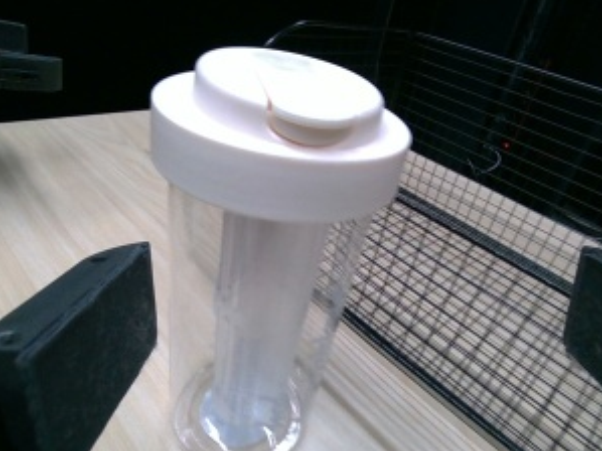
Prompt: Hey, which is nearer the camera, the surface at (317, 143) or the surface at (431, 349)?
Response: the surface at (317, 143)

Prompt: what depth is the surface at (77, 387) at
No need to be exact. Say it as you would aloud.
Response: sixty-seven millimetres

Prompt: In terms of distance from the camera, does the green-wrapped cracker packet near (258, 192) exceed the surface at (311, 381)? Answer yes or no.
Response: green-wrapped cracker packet not found

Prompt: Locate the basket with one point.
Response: (512, 286)

